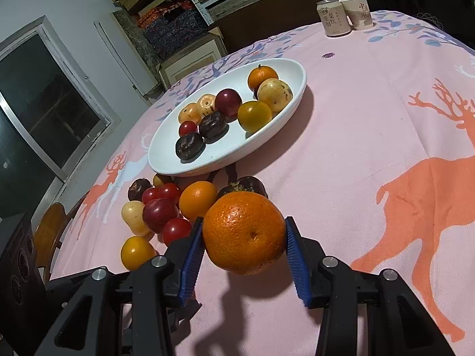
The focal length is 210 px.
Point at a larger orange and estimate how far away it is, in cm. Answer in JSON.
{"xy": [243, 226], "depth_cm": 10.0}
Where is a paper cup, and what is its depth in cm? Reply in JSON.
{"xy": [356, 8], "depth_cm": 31.8}
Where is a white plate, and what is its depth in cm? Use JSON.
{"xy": [165, 136], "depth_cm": 33.6}
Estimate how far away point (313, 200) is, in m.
0.156
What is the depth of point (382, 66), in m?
0.224
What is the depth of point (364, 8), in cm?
31.2
